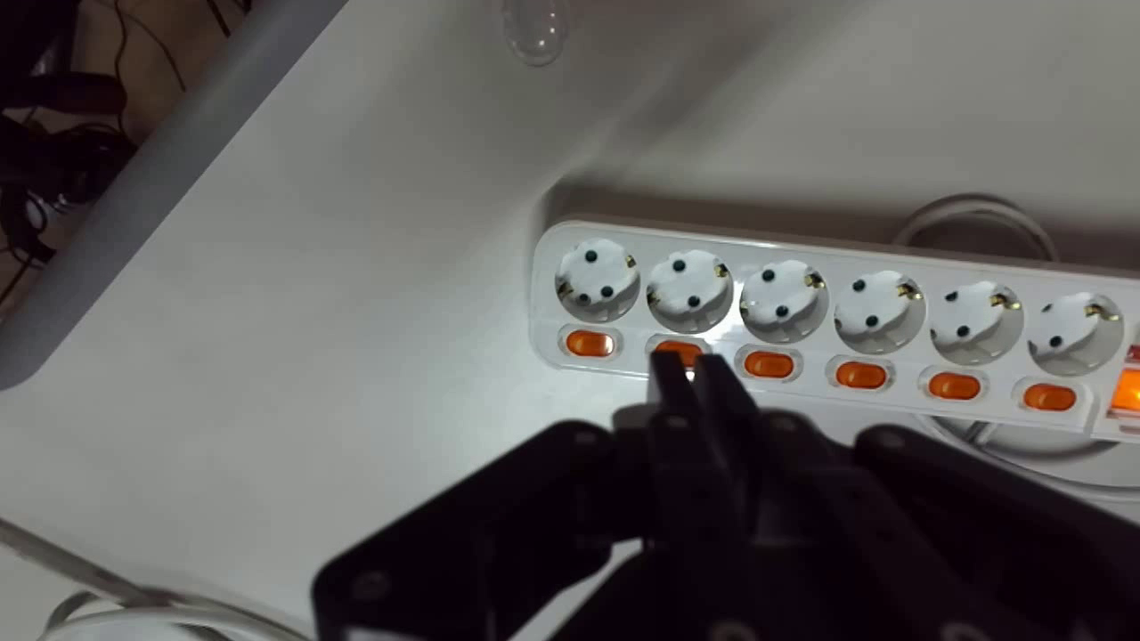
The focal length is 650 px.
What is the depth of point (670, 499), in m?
0.10
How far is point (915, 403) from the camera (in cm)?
30.4
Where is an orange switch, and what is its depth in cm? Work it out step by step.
Pixel: (951, 385)
Edges: (929, 382), (979, 390)
Size in the image = √((979 - 929)² + (390 - 382)²) = 51 px
Actual size ≈ 2.3 cm
Distance = focal length · actual size / size in the image = 650 · 2.3 / 51 = 29.3 cm
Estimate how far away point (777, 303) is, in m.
0.31
